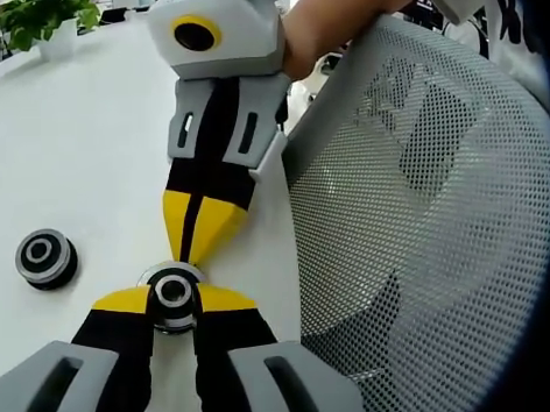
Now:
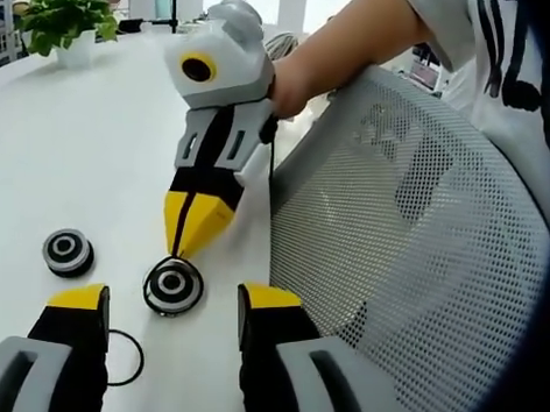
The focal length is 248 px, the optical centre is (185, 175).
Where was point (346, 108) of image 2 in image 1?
[359, 64]
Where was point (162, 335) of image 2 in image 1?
[168, 357]
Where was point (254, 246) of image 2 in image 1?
[273, 231]
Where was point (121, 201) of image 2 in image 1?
[108, 191]
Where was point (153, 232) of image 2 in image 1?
[147, 225]
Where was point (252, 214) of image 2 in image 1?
[265, 193]
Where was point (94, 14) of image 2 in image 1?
[74, 2]
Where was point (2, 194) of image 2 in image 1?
out of view
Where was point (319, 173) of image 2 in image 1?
[338, 139]
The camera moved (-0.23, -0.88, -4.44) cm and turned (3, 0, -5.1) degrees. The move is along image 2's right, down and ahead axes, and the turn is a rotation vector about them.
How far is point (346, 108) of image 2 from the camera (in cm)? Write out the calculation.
Match in image 1: (359, 64)
Lens distortion: too large to triangulate
Depth by eye ≈ 23.0 cm
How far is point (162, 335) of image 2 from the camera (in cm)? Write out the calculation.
Match in image 1: (168, 357)
Lens distortion: too large to triangulate
Depth by eye ≈ 15.1 cm
